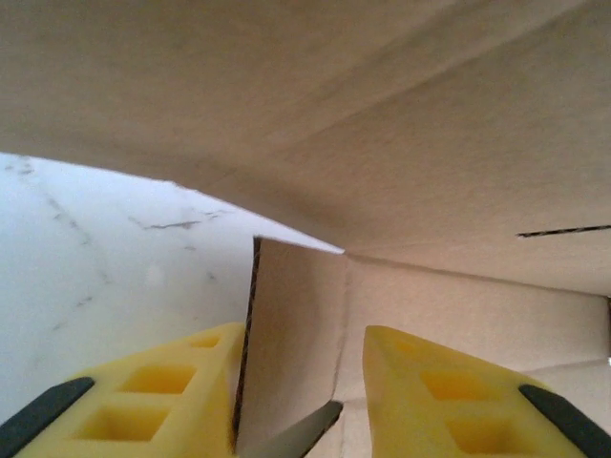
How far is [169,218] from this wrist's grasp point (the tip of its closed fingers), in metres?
0.05

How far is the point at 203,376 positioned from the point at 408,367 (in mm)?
38

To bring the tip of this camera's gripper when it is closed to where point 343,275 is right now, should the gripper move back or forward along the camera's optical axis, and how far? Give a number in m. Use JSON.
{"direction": "forward", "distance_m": 0.024}

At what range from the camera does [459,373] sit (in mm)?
70

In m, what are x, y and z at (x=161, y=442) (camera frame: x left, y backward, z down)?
(0.019, -0.050, 0.029)

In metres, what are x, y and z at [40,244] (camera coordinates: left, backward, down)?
(0.058, -0.082, 0.004)

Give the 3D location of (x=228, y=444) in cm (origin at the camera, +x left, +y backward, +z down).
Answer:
(1.6, -7.8, 4.5)

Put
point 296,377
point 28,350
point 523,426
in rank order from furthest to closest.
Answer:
point 296,377 → point 28,350 → point 523,426

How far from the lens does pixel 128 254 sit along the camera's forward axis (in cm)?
9.2

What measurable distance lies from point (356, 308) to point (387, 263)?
20 millimetres

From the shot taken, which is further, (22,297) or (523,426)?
(22,297)

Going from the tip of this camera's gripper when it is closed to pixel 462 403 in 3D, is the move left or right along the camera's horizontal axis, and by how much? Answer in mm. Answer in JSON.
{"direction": "right", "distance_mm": 24}

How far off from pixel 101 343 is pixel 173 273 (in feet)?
0.08

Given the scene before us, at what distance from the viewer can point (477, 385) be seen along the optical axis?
0.219ft

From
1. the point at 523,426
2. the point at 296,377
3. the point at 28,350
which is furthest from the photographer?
the point at 296,377

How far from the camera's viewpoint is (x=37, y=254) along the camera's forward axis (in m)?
0.08

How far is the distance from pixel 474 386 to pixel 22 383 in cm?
9.2

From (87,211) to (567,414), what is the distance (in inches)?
4.02

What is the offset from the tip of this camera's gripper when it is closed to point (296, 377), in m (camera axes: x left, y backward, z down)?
(0.003, -0.009, 0.012)

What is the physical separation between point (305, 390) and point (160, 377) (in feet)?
0.16

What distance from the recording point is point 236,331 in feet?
0.28

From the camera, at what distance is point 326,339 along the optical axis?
0.11m

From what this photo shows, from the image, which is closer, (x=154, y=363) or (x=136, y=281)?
(x=154, y=363)

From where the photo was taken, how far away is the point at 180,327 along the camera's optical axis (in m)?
0.10

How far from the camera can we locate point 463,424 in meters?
0.06

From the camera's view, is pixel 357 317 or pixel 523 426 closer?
pixel 523 426

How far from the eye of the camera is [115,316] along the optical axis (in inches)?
3.52
